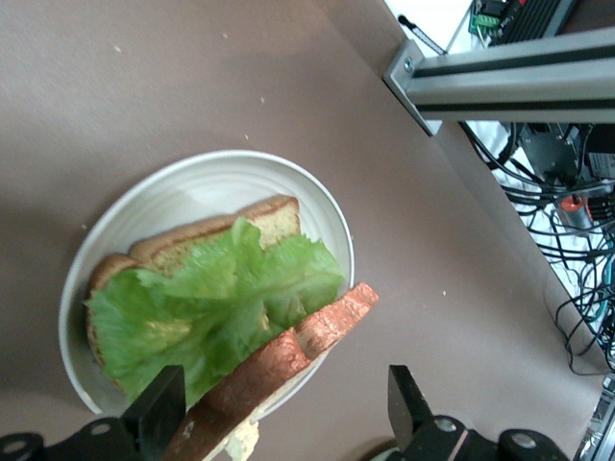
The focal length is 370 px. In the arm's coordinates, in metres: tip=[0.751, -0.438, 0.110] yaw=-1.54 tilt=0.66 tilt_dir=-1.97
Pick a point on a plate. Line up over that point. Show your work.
Plate: at (202, 186)
Spot straight below the gripper: (287, 375)
Offset right in the picture ≈ 0.009 m (measured parallel to the ground, though from here the point appears left of the landing spot)
Offset up in the picture ≈ 0.066 m
Picture right, in the arm's axes = (cos(yaw), sin(yaw)) = (cos(-1.54), sin(-1.54)) = (0.031, -1.000)
Picture up, in the arm's axes = (-sin(yaw), cos(yaw)) = (1.000, 0.031)
Move = offset right × picture right + offset up × picture up = 0.009 × (0.031, -1.000) + 0.066 × (1.000, 0.031) = (0.066, -0.007) m
Target = tip + move = (0.751, -0.438) + (0.066, -0.007) = (0.817, -0.445) m
Length of the move = √(0.066² + (-0.007)²) = 0.066 m
Lined up before moving (within 0.02 m)? 0.066 ≥ 0.02, so no
